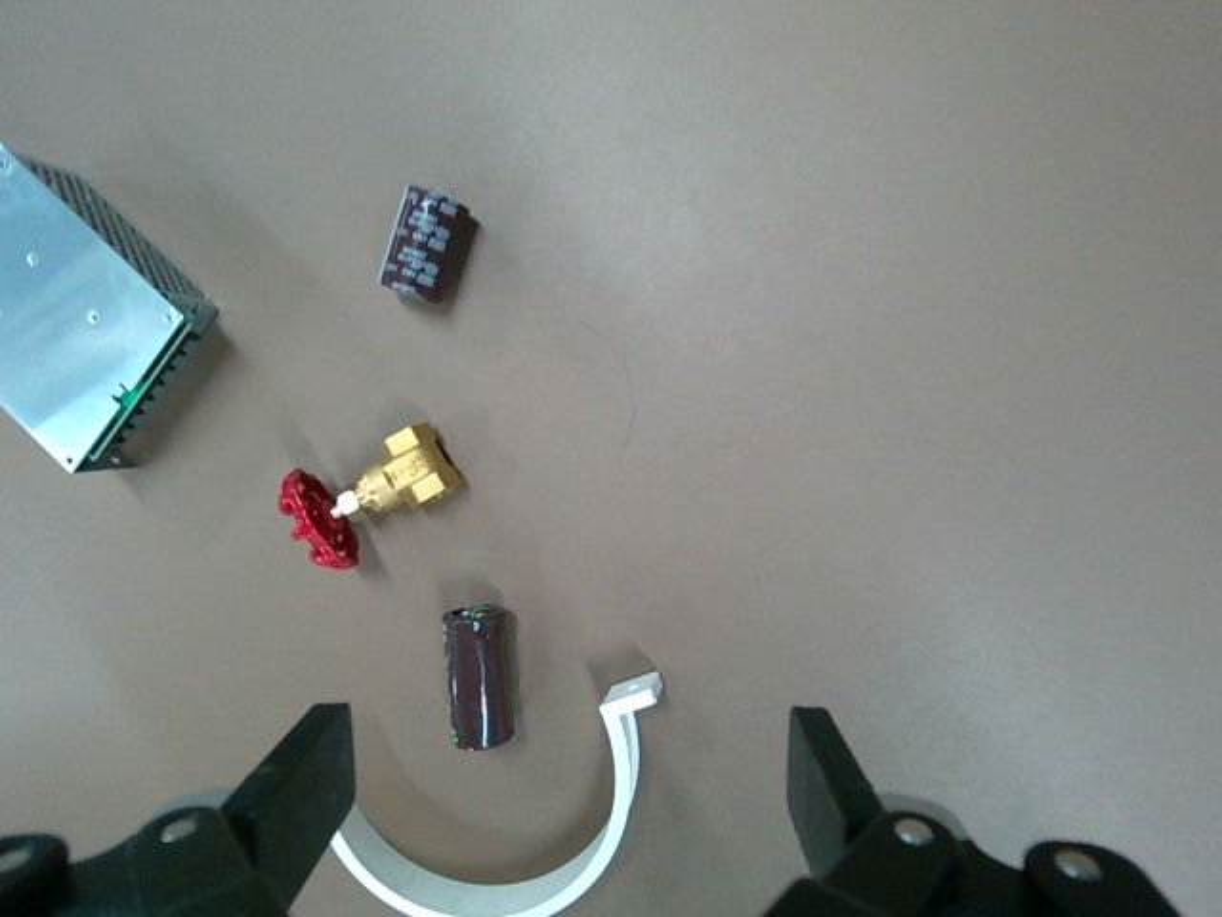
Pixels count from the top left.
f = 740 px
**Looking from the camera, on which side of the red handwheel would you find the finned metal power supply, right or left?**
left

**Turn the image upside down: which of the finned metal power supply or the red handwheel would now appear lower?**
the finned metal power supply

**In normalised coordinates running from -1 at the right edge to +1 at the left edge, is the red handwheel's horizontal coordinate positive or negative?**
positive

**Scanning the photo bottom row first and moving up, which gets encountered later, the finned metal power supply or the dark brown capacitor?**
the finned metal power supply

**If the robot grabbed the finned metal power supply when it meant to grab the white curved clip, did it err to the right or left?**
left

